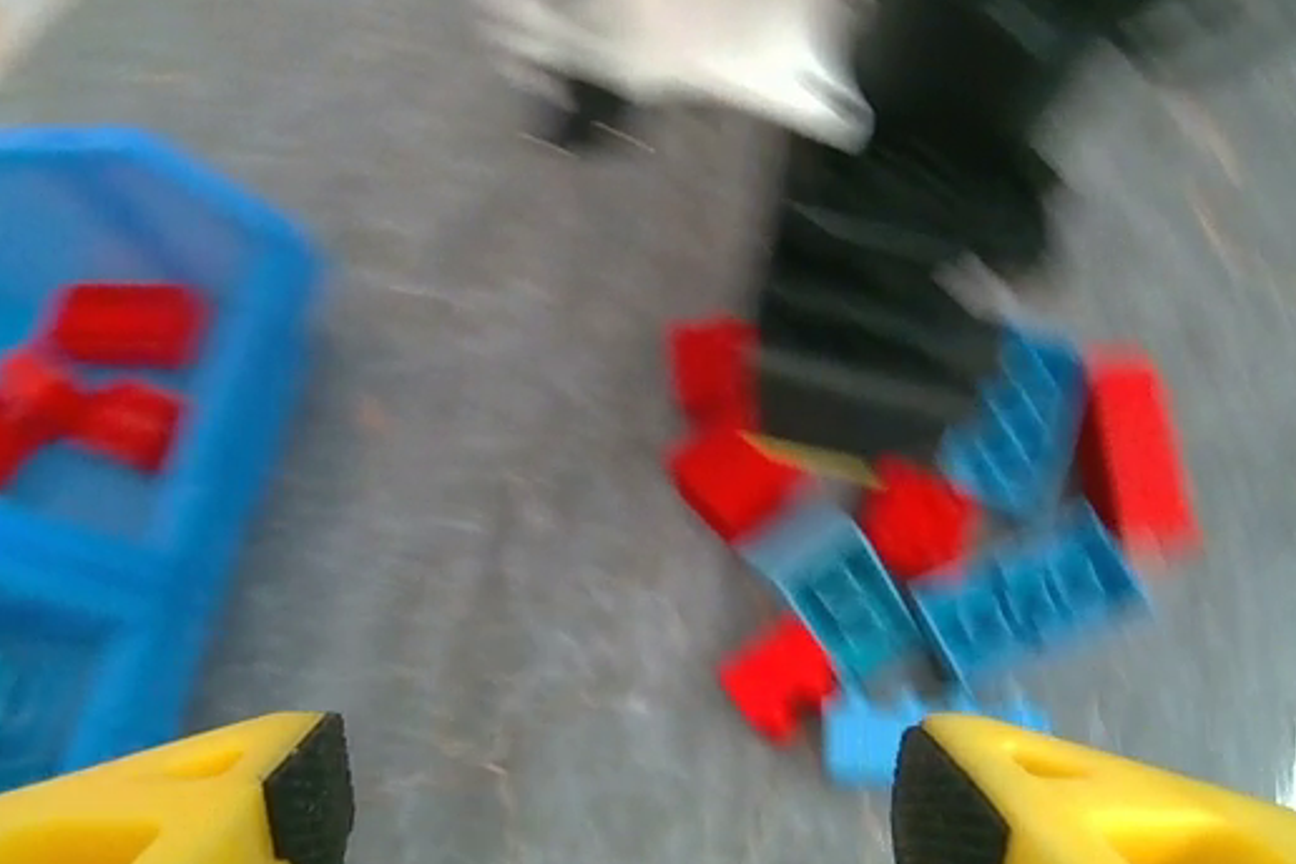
1. If the small red lego @ (x=104, y=325) were spun around to face directly toward the blue lego @ (x=1008, y=453), which side of the picture would it be facing, left or right?
right
2. If this photo were rotated 90 degrees counterclockwise, would the small red lego @ (x=104, y=325) end up nearer the top or bottom?
bottom
